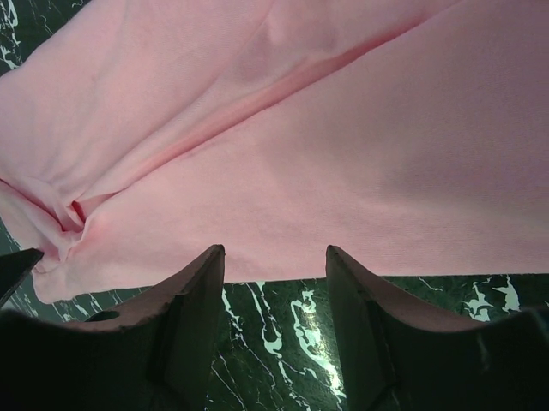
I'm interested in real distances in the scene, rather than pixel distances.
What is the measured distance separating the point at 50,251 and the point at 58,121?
0.644ft

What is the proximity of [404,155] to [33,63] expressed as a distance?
0.931 ft

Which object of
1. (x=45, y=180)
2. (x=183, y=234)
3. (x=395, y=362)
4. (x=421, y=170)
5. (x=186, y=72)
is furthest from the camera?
(x=45, y=180)

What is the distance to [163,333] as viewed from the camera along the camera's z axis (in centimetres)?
7.1

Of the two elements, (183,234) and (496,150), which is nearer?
(496,150)

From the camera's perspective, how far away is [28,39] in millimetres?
266

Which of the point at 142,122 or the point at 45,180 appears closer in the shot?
the point at 142,122

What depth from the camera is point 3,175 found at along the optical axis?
400 mm

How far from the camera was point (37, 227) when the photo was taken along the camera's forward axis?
1.281 ft

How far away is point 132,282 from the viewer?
341 millimetres

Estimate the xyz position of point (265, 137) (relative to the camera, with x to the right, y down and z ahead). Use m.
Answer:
(-0.007, -0.041, 0.190)

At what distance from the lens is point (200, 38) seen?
183 millimetres

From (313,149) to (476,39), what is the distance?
8.4 centimetres

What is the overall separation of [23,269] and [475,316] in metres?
0.425

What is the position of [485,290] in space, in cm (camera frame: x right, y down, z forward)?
(10.7, 4.2, 17.1)

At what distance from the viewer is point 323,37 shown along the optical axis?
0.496ft

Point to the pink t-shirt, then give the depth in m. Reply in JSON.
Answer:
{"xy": [301, 154], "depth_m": 0.185}

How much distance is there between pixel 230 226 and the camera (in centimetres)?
24.0
